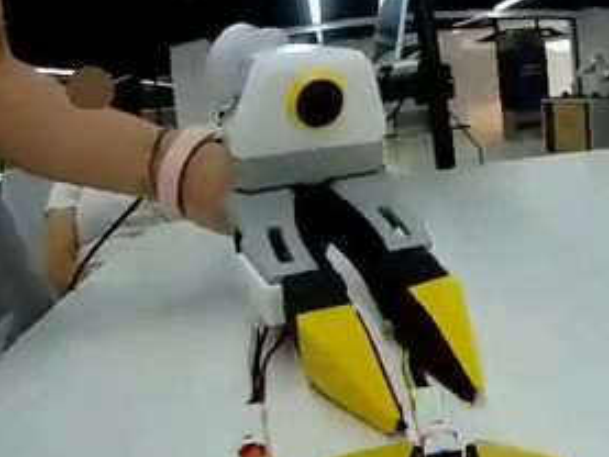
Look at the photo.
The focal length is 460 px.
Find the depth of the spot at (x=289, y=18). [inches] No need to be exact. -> 236 inches
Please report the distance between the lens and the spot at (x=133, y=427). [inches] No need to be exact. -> 7 inches
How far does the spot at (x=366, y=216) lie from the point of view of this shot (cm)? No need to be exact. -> 21 centimetres
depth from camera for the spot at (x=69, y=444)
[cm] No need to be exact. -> 17 centimetres
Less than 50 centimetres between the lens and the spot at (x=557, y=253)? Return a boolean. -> true
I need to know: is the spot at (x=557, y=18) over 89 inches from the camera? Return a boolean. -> true
